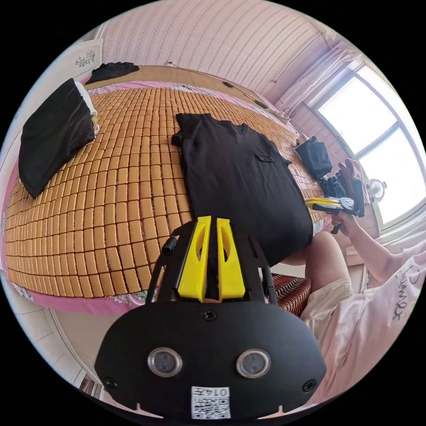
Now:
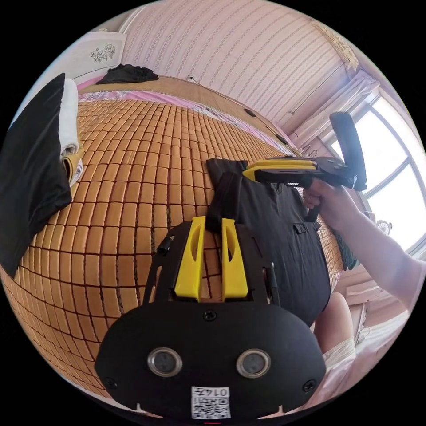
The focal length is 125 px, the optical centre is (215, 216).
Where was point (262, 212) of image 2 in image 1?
[219, 141]
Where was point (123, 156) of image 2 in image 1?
[123, 119]
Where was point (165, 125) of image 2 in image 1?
[148, 101]
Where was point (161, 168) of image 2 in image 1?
[146, 121]
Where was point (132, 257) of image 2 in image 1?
[128, 156]
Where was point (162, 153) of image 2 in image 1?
[146, 115]
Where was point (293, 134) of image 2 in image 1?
[279, 102]
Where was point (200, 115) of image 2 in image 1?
[176, 91]
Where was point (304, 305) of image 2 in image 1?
[271, 214]
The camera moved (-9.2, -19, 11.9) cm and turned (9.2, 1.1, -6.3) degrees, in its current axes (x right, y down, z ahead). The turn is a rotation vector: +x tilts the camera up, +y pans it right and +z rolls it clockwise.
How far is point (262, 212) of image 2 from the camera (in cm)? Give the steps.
Same point in image 1: (219, 141)
Lens distortion: too large to triangulate
Depth ≈ 32.0 cm
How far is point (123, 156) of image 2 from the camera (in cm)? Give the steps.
Same point in image 1: (123, 119)
Lens distortion: too large to triangulate
Depth ≈ 20.5 cm
